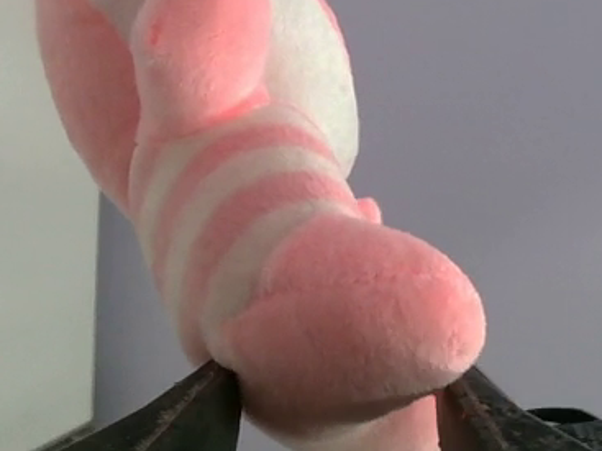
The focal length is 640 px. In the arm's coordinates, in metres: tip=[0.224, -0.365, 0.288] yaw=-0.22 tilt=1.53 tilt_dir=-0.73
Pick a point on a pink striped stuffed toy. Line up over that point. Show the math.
Pink striped stuffed toy: at (196, 51)
Spot straight below the gripper: left of the picture
Gap right in the picture: about 0.071 m
Gap up in the picture: about 0.014 m
Picture right, in the arm's axes = (cos(yaw), sin(yaw)) = (cos(-0.22), sin(-0.22)) = (0.976, -0.218)
Picture up, in the arm's axes = (-sin(yaw), cos(yaw)) = (0.218, 0.976)
Move = gap right * picture right + gap up * picture up = 0.071 * (0.976, -0.218) + 0.014 * (0.218, 0.976) = (0.072, -0.002) m
Target = tip + move = (0.224, -0.365) + (0.072, -0.002) = (0.296, -0.367) m
Length of the move = sqrt(0.072^2 + (-0.002)^2) = 0.072 m
Lined up to begin with (within 0.02 m)? 0.072 >= 0.02, so no
